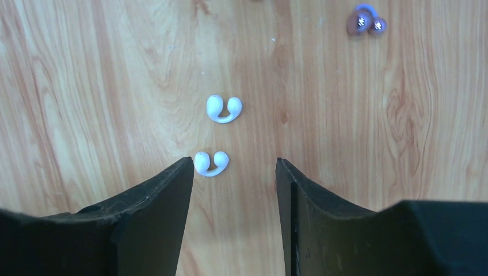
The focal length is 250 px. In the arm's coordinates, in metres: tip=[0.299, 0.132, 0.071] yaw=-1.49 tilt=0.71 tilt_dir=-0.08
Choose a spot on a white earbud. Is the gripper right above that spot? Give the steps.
White earbud: at (214, 102)
Spot straight below the gripper: (225, 145)
Offset right in the image ≈ -0.009 m
Offset up in the image ≈ 0.037 m
Image right, in the arm's axes = (cos(yaw), sin(yaw)) = (cos(-1.49), sin(-1.49)) = (0.081, -0.997)
Image up, in the arm's axes = (-sin(yaw), cos(yaw)) = (0.997, 0.081)
Move = offset right · image right + offset up · image up = -0.009 · (0.081, -0.997) + 0.037 · (0.997, 0.081) = (0.036, 0.012) m
Target = tip + move = (0.299, 0.132) + (0.036, 0.012) = (0.335, 0.144) m
Length of the move = √(0.036² + 0.012²) = 0.038 m
Lined up (within 0.02 m)? 0.038 ≥ 0.02, so no
